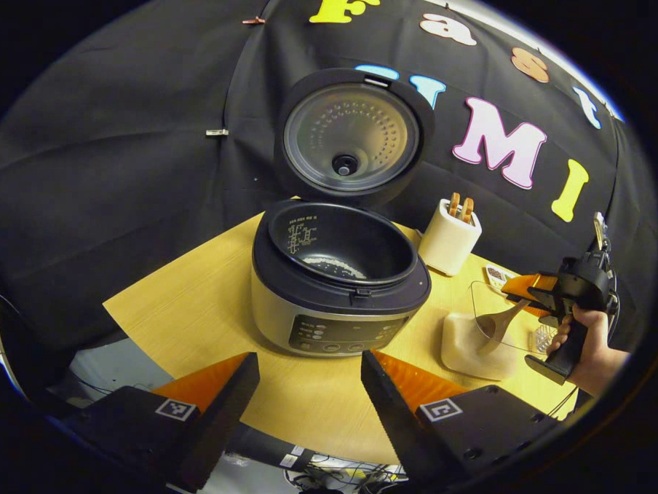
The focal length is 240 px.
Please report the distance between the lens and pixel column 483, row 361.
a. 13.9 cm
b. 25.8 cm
b. 25.8 cm
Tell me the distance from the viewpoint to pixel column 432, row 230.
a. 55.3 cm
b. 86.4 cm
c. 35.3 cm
a. 55.3 cm
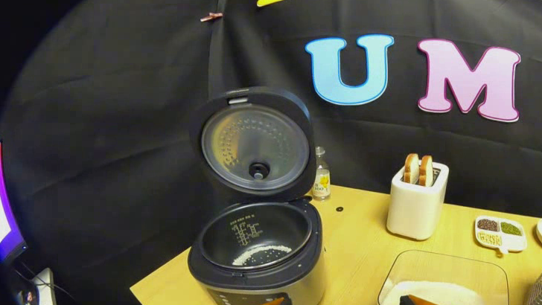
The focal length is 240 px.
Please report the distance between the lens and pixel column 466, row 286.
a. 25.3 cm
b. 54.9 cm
a. 25.3 cm
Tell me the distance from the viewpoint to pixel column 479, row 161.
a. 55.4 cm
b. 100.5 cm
a. 55.4 cm
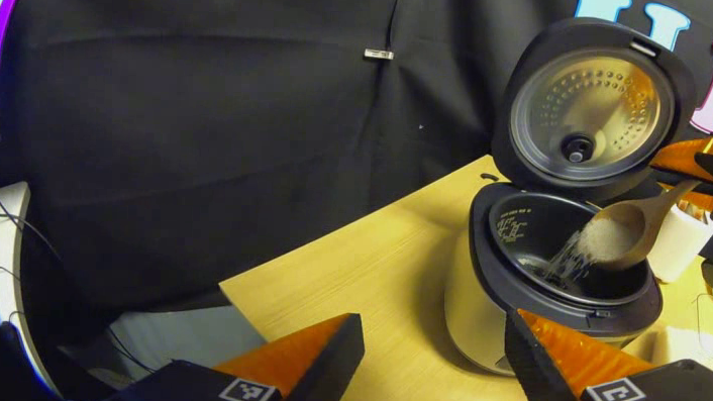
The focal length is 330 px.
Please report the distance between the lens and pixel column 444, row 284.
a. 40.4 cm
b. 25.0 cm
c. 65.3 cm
a. 40.4 cm
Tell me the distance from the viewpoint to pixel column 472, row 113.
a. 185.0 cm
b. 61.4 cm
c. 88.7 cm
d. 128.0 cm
c. 88.7 cm
